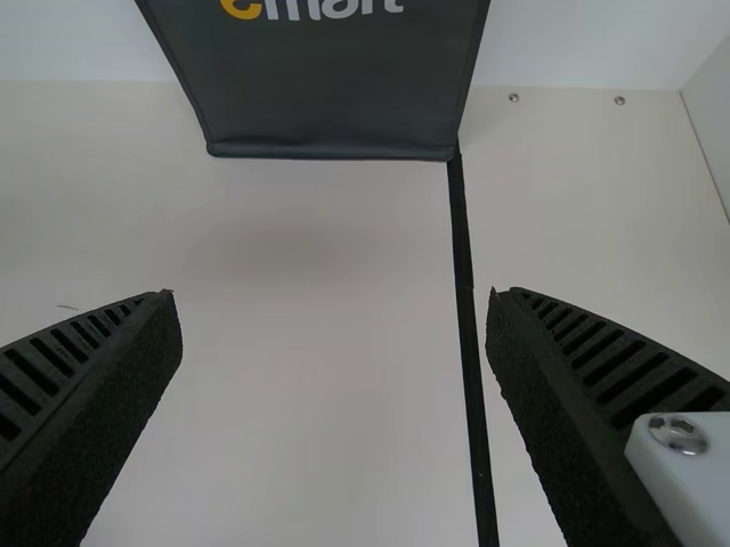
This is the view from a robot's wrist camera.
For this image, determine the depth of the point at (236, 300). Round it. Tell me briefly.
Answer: Roughly 46 centimeters.
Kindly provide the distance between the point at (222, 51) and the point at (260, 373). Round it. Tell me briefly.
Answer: About 30 centimeters.
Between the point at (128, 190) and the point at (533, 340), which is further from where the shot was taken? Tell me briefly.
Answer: The point at (128, 190), I'd say.
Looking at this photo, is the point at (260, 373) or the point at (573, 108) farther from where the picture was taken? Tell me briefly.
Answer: The more distant is the point at (573, 108).
